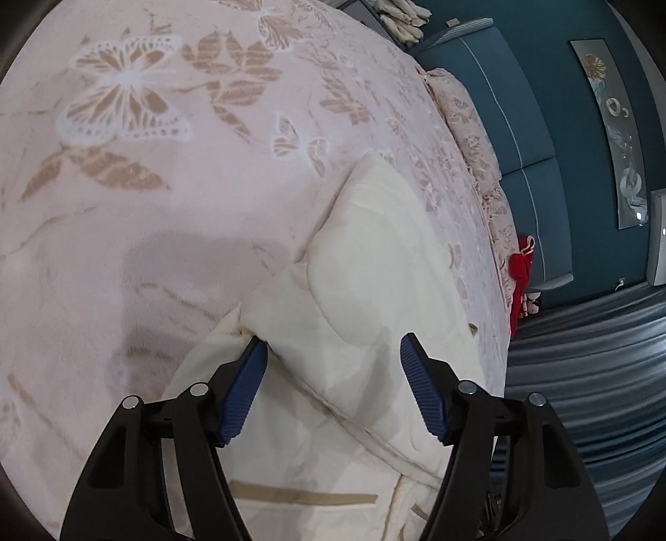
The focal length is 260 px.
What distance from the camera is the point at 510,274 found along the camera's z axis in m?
1.259

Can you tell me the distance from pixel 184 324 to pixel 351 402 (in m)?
0.101

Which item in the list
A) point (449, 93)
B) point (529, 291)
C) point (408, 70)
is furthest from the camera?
point (529, 291)

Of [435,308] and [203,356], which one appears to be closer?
[203,356]

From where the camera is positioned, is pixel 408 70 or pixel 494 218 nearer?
pixel 408 70

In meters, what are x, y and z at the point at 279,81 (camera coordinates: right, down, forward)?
(-0.050, -0.176, 0.189)

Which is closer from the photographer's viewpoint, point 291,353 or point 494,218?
point 291,353

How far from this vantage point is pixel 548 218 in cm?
126.9

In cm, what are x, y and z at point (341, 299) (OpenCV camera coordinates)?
(0.5, 1.6, 14.3)

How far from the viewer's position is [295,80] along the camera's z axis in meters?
0.207

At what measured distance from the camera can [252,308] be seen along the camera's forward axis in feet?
0.382

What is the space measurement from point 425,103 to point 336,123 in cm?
72.1

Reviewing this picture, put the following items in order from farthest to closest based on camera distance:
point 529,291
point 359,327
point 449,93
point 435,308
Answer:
point 529,291 > point 449,93 > point 435,308 > point 359,327

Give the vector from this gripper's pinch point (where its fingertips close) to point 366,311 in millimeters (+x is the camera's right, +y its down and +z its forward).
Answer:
(20, -10, 21)

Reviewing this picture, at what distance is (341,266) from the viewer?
0.149m

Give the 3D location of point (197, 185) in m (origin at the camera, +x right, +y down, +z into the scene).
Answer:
(-0.077, -0.048, 0.126)

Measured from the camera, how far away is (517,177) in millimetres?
1229

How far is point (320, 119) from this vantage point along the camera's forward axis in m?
0.226

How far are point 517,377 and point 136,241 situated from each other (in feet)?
7.206

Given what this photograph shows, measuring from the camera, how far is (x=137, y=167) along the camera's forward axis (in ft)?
0.321

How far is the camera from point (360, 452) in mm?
157

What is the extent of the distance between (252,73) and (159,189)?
0.458 ft

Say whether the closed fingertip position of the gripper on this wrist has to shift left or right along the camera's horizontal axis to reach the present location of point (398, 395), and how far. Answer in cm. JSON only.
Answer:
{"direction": "right", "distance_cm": 4.5}

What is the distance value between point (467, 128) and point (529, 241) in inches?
35.38

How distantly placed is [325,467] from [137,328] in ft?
0.475

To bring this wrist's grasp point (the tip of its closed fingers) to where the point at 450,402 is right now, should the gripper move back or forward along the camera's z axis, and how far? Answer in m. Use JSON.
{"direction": "back", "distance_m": 0.060}

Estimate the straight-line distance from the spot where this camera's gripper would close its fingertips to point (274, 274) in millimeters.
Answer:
58
